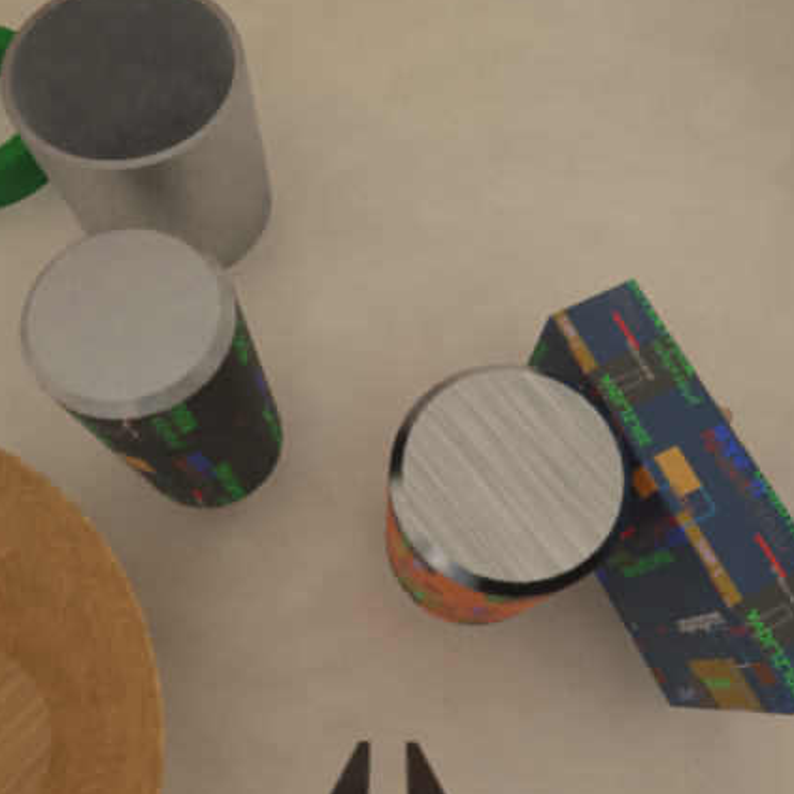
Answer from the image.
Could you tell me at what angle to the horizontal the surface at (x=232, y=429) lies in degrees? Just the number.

90

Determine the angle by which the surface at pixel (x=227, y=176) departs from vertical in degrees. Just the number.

1

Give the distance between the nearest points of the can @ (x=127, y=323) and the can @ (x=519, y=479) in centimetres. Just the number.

6

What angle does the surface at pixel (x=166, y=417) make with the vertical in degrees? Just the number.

1

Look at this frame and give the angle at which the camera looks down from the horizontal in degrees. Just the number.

68

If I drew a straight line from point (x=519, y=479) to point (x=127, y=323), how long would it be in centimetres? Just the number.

13

